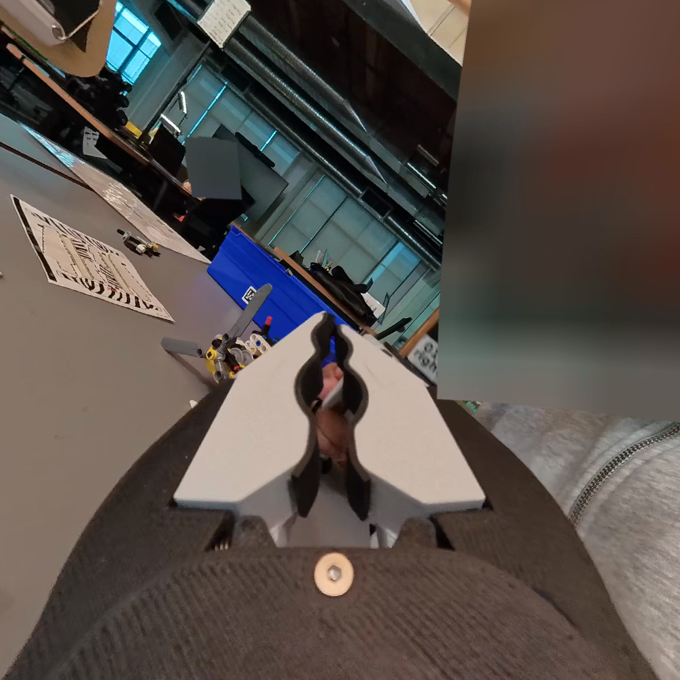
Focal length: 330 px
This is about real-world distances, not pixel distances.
Please compute the straight-line distance between the point at x=246, y=503 and the point at x=264, y=357. Answer in a sentence.
The point at x=264, y=357 lies at a distance from the point at x=246, y=503 of about 51 mm.
Is it the case that the point at x=324, y=492 lies farther from the camera than the point at x=246, y=503?
Yes.
How far away from the viewer does the point at x=515, y=561 sit? Answer in a sentence.
The point at x=515, y=561 has a depth from the camera of 54 mm.
what depth is the point at x=16, y=603 at
Answer in a sentence.
The range from the camera to the point at x=16, y=603 is 91 mm.
Now determine: the point at x=41, y=157 or the point at x=367, y=77, which is farther from the camera? Answer in a sentence.
Comparing how far the point at x=41, y=157 and the point at x=367, y=77 are from the camera, the farther is the point at x=367, y=77.
how far is the point at x=16, y=603 from the point at x=367, y=77 in real life
Answer in a sentence.
Measured point to point, the point at x=367, y=77 and the point at x=16, y=603 are 5258 mm apart.
How far is the point at x=264, y=357 from where the picture was taken? Answer in a sentence.
From the lens, the point at x=264, y=357 is about 106 mm away.
